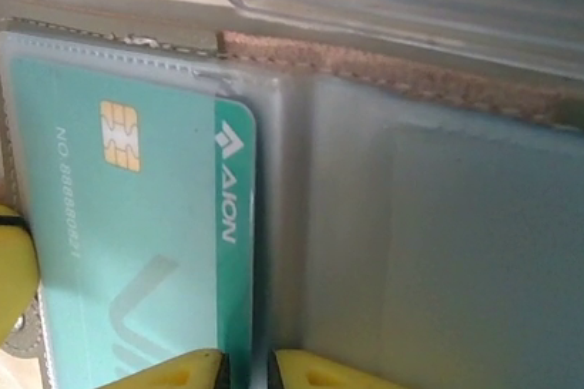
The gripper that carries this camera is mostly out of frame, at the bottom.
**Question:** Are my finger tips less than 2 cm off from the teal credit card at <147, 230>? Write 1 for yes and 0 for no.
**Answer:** 0

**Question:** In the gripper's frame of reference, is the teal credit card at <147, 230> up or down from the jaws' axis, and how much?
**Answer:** up: 2.0 cm

